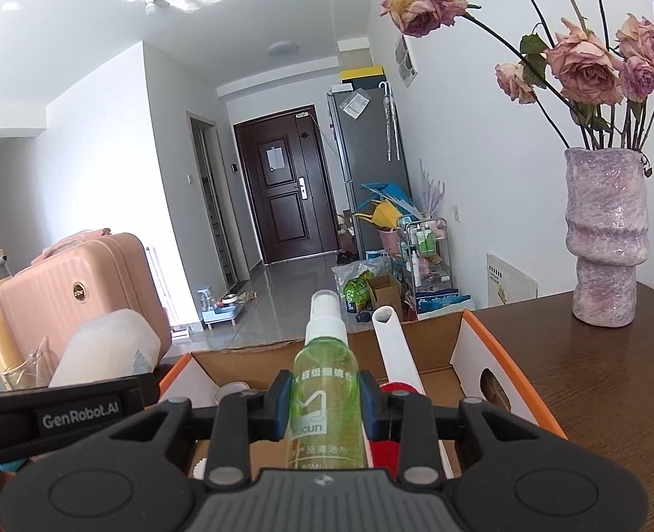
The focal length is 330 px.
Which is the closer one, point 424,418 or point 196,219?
point 424,418

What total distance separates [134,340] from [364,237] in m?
2.859

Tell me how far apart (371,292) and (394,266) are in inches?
12.90

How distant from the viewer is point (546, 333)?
375mm

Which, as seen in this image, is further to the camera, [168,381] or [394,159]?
[394,159]

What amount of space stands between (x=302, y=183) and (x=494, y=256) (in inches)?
144.72

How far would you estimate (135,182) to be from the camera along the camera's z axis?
2445 mm

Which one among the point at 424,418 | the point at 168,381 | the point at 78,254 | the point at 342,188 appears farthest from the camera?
the point at 342,188

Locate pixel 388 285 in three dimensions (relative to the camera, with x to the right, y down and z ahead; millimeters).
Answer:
(435, 136, 2328)

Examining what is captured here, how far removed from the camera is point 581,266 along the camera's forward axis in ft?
1.214

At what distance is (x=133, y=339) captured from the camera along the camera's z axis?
0.578 feet

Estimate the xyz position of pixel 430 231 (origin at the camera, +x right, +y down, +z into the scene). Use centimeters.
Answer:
(56.8, -19.9, 176.9)

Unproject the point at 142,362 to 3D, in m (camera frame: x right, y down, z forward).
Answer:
(-0.113, 0.056, 0.174)

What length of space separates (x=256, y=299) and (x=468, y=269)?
2.308 meters

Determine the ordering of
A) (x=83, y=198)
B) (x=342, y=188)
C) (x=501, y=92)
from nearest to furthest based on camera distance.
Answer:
(x=501, y=92)
(x=83, y=198)
(x=342, y=188)

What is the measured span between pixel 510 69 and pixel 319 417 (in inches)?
19.34

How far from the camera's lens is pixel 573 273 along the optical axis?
719 millimetres

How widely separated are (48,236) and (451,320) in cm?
377.0

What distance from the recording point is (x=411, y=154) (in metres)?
2.525

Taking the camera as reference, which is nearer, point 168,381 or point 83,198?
point 168,381

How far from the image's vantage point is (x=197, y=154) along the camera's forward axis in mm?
3295

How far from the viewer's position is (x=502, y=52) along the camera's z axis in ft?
2.591

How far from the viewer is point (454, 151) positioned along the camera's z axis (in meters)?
1.523
